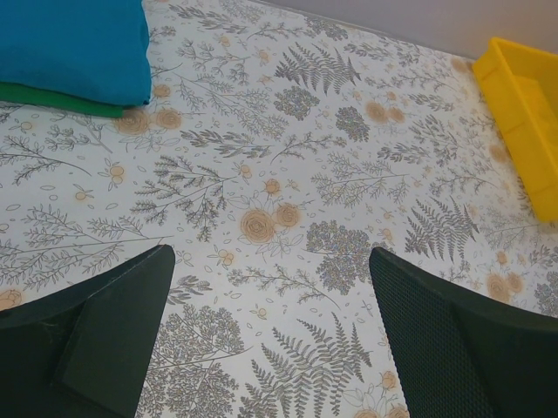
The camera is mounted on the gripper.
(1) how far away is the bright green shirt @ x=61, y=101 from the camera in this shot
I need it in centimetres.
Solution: 33.7 centimetres
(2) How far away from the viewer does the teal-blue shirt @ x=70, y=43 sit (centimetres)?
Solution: 31.9 centimetres
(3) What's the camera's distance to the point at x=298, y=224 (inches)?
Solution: 15.8 inches
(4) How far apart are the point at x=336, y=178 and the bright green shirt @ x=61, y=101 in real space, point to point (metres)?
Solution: 0.323 metres
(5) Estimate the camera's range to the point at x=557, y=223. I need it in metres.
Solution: 0.599 metres
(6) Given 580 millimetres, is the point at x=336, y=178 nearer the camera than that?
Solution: Yes
